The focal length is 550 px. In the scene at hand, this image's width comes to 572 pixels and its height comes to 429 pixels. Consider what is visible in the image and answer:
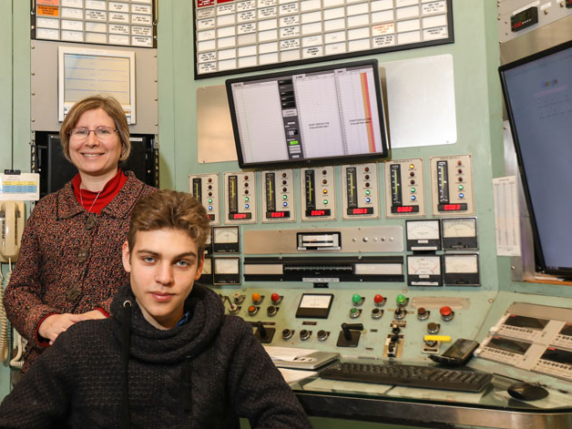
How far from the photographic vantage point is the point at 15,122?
2.74 metres

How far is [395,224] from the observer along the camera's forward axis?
2.57m

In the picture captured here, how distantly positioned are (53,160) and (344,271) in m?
1.56

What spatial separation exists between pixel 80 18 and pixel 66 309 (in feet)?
5.86

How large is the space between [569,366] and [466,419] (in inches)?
17.7

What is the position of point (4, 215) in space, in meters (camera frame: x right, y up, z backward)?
(-1.37, 0.00, -2.60)

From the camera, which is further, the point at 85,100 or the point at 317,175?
the point at 317,175

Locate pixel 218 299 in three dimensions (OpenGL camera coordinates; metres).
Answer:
(-0.19, -0.23, -1.49)

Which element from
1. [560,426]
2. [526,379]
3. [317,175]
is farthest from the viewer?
[317,175]

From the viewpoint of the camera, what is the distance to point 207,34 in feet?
9.73

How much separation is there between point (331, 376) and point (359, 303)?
651 mm

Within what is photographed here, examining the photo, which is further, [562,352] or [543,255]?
[543,255]

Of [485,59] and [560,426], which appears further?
[485,59]

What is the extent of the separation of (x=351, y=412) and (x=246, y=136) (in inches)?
58.4

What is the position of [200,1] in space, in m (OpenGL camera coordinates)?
(-0.47, 1.18, -3.00)

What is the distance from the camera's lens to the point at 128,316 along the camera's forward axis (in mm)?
1374

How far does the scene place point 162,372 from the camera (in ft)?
4.48

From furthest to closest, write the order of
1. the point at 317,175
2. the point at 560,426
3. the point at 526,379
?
1. the point at 317,175
2. the point at 526,379
3. the point at 560,426

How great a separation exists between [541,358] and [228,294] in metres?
1.47

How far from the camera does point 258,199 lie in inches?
110

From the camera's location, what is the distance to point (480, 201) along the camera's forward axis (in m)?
2.45

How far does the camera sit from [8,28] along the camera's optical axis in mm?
2758

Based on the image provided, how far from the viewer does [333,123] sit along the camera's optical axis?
101 inches
